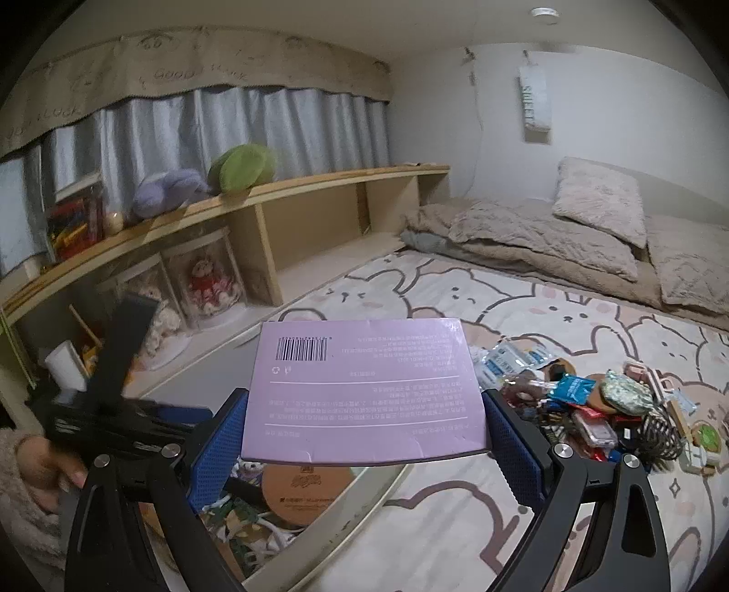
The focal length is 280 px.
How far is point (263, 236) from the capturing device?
56.7 centimetres

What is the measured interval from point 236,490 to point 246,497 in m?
0.017

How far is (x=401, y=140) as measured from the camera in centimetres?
126.8

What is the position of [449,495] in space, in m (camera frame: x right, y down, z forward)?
(0.096, 0.210, 0.267)

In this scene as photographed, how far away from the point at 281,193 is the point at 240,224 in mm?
117

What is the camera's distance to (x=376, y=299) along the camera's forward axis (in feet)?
2.281

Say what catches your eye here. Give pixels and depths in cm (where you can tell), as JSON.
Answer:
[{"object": "flat purple box", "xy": [365, 387], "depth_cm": 10.7}, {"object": "wooden shelf", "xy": [274, 201]}]

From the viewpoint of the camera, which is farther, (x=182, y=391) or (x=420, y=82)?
(x=420, y=82)

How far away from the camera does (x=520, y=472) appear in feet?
0.225

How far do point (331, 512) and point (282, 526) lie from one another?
0.091 meters

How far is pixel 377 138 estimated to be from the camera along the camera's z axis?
47.38 inches

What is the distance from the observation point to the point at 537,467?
6.1 cm

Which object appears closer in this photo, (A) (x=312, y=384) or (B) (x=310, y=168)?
(A) (x=312, y=384)

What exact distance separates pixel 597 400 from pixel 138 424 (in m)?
0.536

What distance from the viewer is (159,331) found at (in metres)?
0.479

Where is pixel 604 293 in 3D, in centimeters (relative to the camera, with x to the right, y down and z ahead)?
(70.9, -6.2, 61.9)

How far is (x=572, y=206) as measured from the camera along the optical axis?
72.4cm

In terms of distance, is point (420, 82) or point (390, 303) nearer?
point (390, 303)
